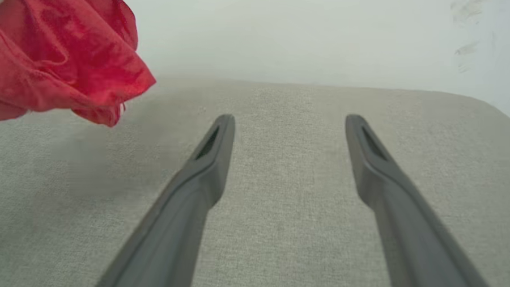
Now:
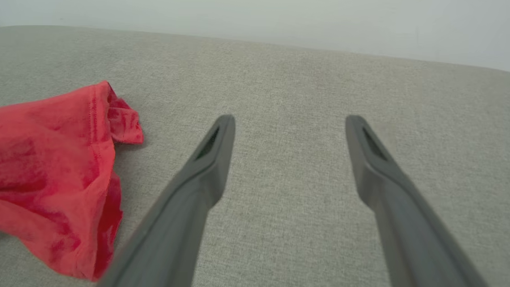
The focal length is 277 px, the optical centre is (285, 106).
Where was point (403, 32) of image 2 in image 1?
[358, 62]
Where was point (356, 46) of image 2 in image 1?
[316, 77]
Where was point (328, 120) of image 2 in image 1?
[283, 150]
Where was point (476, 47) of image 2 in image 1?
[424, 73]
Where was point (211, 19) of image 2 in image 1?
[175, 58]
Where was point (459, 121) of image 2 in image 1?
[404, 142]
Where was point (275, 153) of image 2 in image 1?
[231, 186]
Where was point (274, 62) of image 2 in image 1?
[234, 98]
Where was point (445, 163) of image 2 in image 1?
hidden
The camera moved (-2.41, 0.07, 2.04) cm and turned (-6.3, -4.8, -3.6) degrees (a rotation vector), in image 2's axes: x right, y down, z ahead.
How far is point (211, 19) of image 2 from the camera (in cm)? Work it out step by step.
Same point in image 1: (175, 58)
Lens distortion: small
With the camera's turn undone = (175, 58) rotated by (6.3, 4.8, 3.6) degrees = (203, 22)
Parallax in x = 203 − 211 = -8 px, too small to triangulate
Estimated depth ≈ 65.7 cm
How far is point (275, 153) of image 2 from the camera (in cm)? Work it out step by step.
Same point in image 1: (231, 186)
Lens distortion: small
With the camera's turn undone = (231, 186) rotated by (6.3, 4.8, 3.6) degrees = (252, 150)
Parallax in x = 252 − 275 = -23 px
Pixels from centre = 252 − 285 = -33 px
Depth = (focal length × move right − pixels from centre × move ahead) / parallax = (277 × (-2.41) − (-33) × 2.04) / (-23) = (-667.57 − (-67.32)) / (-23) = -600.25 / (-23) = 26.1 cm
